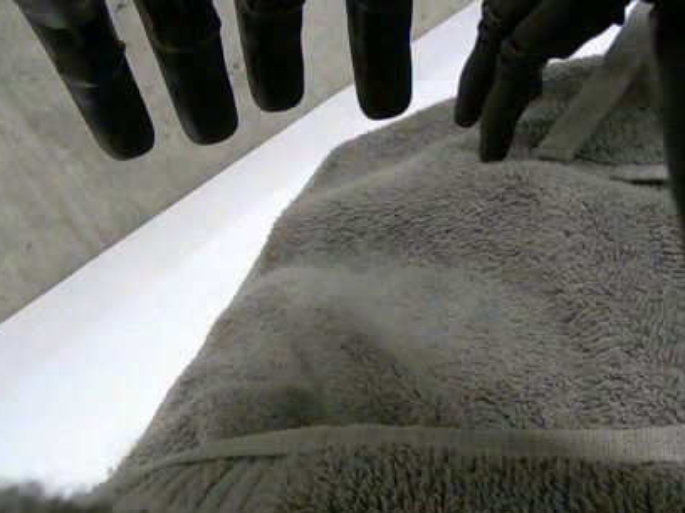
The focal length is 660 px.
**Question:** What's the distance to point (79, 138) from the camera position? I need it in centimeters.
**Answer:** approximately 58.6 centimeters

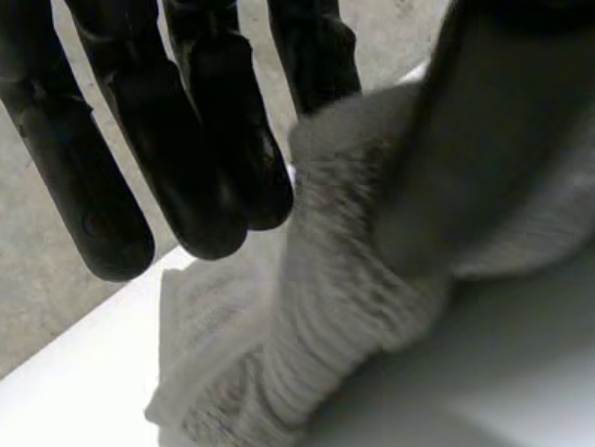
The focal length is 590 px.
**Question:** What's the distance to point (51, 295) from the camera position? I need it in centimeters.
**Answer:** approximately 58.1 centimeters

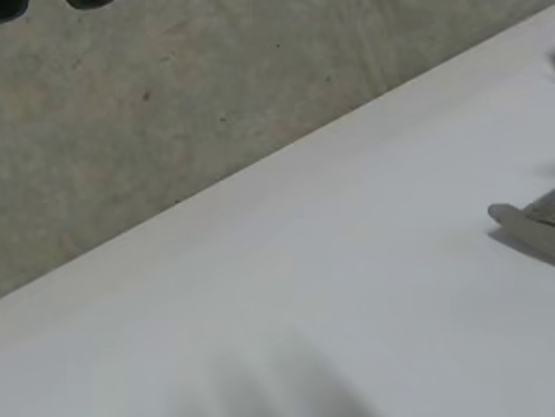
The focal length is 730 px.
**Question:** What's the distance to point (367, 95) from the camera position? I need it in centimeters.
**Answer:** approximately 70.9 centimeters

